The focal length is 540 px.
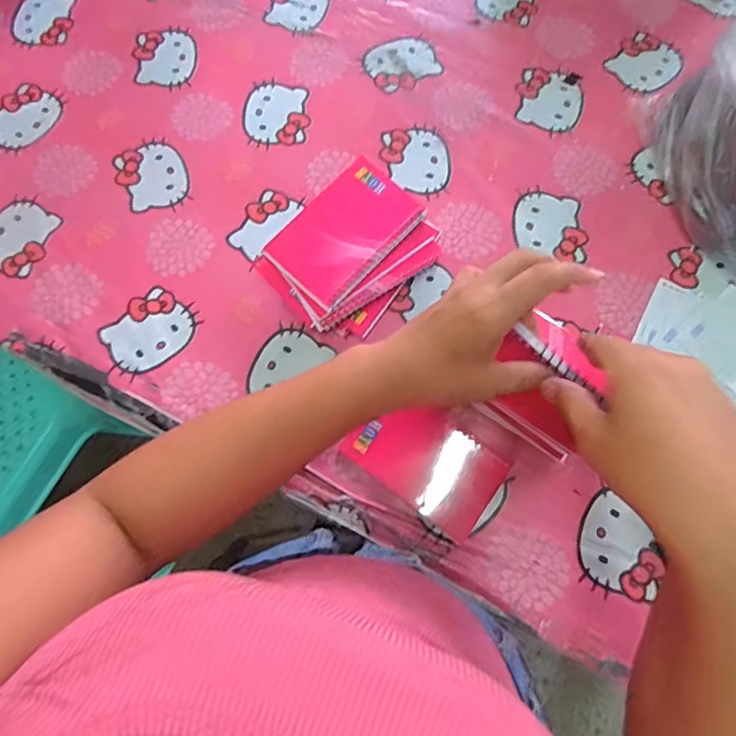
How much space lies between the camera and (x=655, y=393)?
23.8cm

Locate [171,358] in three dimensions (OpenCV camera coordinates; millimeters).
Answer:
(-180, -13, 516)

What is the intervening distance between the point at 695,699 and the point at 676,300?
0.35 meters

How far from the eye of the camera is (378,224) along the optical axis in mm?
477

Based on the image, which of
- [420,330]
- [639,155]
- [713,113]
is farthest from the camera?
[639,155]

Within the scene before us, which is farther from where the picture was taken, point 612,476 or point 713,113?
point 713,113

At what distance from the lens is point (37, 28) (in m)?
0.62

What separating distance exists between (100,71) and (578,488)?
0.67m

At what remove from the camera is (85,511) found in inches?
12.72

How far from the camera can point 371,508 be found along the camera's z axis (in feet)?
1.55

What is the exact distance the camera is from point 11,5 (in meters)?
0.64

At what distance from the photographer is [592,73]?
0.56 m

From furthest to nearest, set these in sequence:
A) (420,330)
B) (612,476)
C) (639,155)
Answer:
(639,155), (420,330), (612,476)

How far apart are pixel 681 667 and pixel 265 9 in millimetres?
719

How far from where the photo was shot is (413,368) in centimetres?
31.7

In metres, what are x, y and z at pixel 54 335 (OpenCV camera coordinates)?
(-0.293, -0.034, 0.527)

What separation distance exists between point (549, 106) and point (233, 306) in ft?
1.31

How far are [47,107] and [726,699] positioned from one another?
2.509 feet

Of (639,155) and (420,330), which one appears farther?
(639,155)

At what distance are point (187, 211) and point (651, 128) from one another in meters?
0.49

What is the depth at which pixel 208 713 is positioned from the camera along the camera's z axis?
0.19 m

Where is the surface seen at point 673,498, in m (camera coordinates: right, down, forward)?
(0.130, 0.054, 0.229)

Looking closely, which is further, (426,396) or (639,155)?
(639,155)
